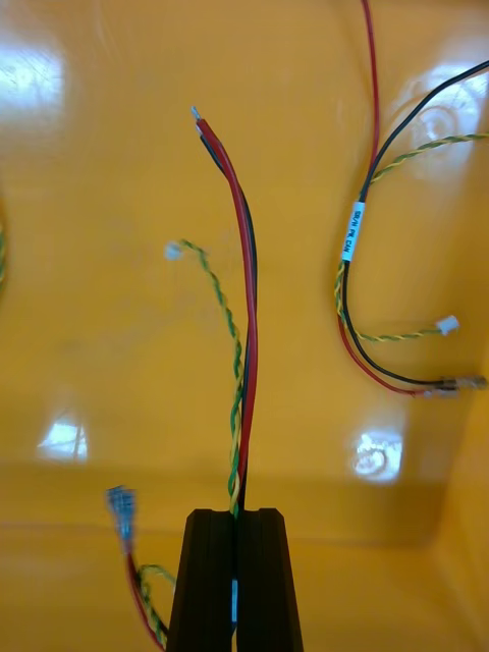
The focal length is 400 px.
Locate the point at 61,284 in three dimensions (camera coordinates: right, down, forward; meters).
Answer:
(-0.078, -0.018, 0.179)

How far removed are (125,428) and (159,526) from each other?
0.214 ft

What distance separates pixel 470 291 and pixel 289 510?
146 mm

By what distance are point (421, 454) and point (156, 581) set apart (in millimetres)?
152

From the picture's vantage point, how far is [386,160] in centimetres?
16.3

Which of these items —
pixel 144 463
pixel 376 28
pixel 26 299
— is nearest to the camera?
pixel 376 28

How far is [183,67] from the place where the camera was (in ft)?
0.50

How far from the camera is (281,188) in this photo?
0.17 m

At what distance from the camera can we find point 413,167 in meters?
0.16

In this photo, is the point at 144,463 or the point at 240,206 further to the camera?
the point at 144,463

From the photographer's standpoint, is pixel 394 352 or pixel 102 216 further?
pixel 394 352

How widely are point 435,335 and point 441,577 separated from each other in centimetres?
13.2

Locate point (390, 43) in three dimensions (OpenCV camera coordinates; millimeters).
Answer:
(59, -107, 150)

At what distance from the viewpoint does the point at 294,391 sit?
19.7cm

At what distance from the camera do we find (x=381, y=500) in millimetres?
219

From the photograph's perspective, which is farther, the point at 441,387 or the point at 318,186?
the point at 441,387

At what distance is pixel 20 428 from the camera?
20.2 cm

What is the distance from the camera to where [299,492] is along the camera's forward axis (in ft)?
0.71

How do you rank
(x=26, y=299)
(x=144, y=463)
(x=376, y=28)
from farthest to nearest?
1. (x=144, y=463)
2. (x=26, y=299)
3. (x=376, y=28)

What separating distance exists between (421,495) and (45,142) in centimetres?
25.1

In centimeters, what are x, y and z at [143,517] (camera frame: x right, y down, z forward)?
(-5.1, 10.6, 22.2)

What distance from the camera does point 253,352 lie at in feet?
0.62

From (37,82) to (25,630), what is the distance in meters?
0.23
